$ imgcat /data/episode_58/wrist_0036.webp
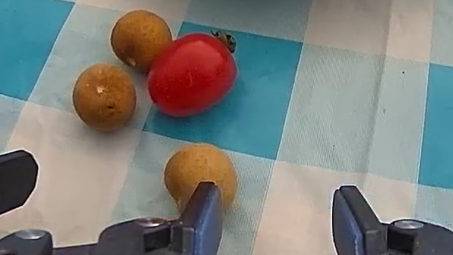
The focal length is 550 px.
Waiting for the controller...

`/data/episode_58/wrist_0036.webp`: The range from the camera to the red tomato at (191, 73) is 21 centimeters.
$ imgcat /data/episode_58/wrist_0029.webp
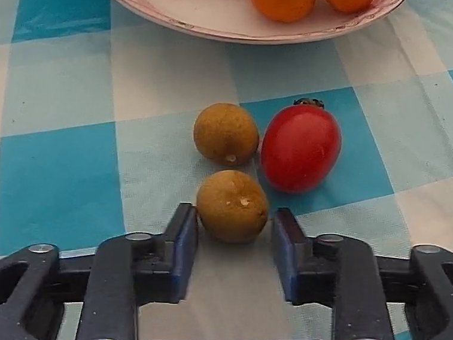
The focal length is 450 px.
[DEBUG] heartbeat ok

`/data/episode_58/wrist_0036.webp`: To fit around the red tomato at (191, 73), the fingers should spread 4 centimeters.
